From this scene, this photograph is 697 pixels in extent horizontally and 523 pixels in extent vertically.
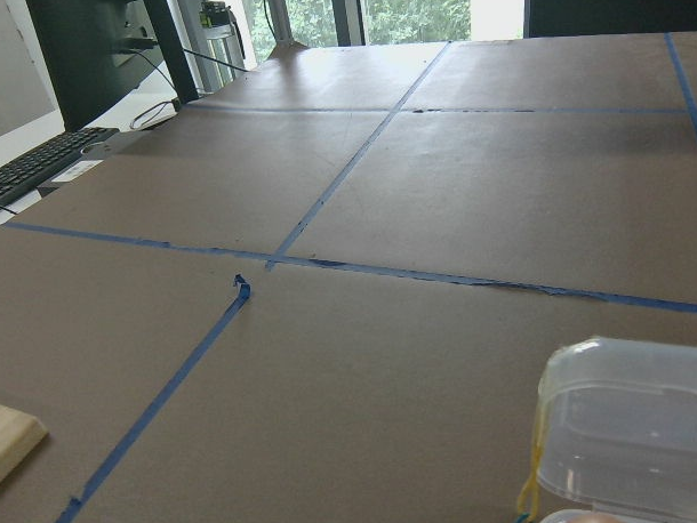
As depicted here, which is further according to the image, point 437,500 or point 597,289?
point 597,289

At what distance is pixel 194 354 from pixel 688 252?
41.8 centimetres

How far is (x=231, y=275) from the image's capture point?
1.677ft

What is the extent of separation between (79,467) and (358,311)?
0.746ft

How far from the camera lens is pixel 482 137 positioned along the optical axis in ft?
2.29

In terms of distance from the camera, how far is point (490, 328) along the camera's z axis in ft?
1.33

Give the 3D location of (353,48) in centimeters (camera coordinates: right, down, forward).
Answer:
(1.2, -47.5, 118.5)

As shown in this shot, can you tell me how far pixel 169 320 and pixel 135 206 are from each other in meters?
0.26

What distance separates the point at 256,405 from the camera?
0.37 metres

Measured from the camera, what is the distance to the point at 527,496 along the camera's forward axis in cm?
29.4

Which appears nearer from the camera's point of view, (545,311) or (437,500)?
(437,500)

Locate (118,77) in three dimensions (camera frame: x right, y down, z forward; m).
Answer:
(-0.390, -0.313, 0.903)

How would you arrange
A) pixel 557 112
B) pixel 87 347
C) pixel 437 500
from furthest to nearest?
pixel 557 112, pixel 87 347, pixel 437 500

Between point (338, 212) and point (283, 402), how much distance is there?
262 millimetres

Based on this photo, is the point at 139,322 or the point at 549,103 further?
the point at 549,103

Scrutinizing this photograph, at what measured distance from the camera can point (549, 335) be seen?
1.285ft

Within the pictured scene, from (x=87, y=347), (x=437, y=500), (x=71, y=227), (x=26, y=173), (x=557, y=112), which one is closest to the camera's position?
(x=437, y=500)

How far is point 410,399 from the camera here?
36.0cm

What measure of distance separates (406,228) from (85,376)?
0.32m

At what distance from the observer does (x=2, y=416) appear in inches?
14.60

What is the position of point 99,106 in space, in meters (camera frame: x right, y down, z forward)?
(-0.400, -0.250, 0.859)

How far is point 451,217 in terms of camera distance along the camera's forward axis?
54.4cm

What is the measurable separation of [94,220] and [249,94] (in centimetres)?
46.2
